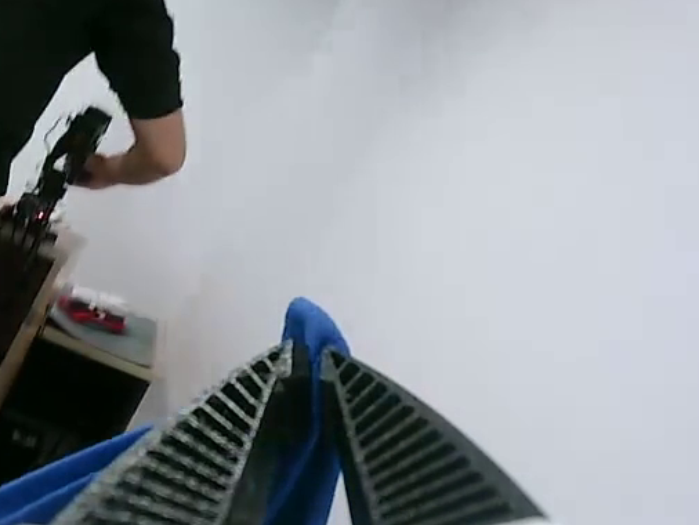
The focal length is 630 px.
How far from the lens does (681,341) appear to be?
63.0cm

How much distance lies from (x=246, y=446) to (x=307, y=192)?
1.543 metres

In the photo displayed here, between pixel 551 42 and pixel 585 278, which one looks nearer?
pixel 585 278

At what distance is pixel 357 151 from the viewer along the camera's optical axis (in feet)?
4.855

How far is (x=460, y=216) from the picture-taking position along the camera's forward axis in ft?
3.399

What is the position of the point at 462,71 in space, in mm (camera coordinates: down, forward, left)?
(-381, 1239, -224)

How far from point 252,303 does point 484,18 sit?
871 mm

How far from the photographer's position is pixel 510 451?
29.49 inches

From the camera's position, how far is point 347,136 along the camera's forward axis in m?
1.568

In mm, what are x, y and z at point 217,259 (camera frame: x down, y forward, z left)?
(-11, 2010, 423)

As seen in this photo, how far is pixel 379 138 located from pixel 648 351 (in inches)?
34.47

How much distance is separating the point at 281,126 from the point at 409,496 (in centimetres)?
203.0

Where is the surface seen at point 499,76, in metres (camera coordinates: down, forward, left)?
(-0.334, 1.119, -0.269)

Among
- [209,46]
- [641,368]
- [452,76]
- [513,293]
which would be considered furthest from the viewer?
[209,46]

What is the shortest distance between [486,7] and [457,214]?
49.8cm

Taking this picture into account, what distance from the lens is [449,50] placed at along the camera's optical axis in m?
1.315

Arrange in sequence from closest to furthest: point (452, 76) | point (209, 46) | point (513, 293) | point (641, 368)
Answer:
point (641, 368) → point (513, 293) → point (452, 76) → point (209, 46)

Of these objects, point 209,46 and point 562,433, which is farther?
point 209,46

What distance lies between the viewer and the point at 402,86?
56.12 inches

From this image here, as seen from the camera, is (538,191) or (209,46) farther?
(209,46)

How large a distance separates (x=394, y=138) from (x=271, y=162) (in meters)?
0.704

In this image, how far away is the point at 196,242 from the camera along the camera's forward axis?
81.23 inches

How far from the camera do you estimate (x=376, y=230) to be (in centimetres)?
124.7
